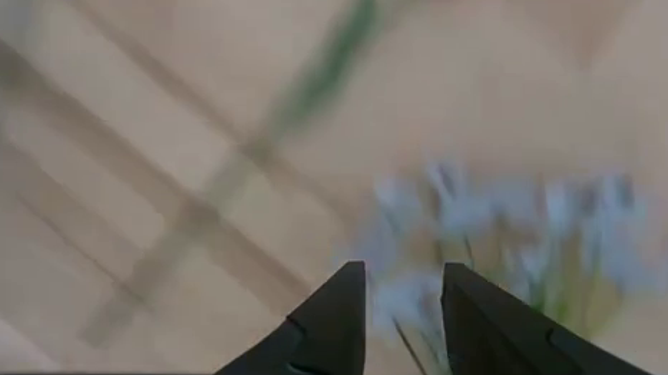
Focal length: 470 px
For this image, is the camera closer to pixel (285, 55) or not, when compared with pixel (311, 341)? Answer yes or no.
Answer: no
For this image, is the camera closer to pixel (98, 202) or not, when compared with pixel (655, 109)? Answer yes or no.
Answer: no
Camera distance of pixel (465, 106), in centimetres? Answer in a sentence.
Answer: Along the camera's viewing axis, pixel (465, 106) is 24.8 cm out.
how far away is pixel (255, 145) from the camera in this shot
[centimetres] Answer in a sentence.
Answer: The photo places pixel (255, 145) at a depth of 26.7 cm.
